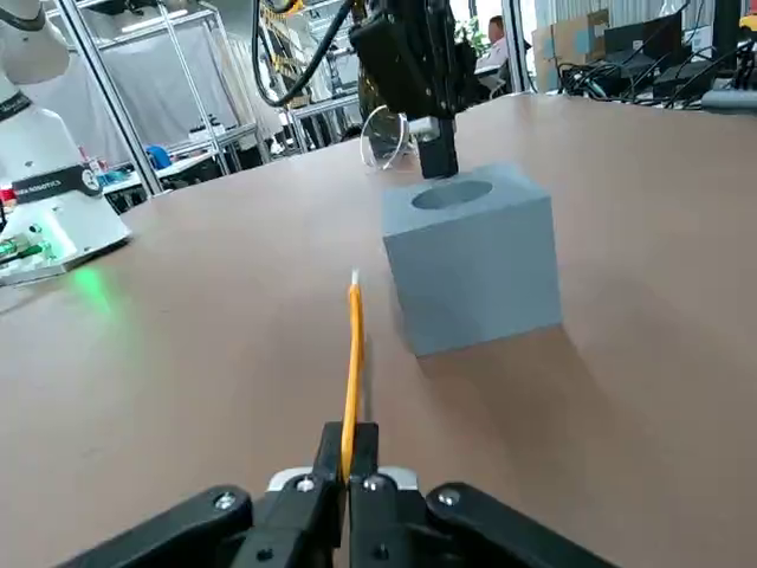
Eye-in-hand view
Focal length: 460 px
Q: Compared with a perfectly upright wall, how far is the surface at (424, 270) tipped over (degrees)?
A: 4 deg
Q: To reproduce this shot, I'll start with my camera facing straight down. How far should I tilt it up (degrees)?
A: 66 deg
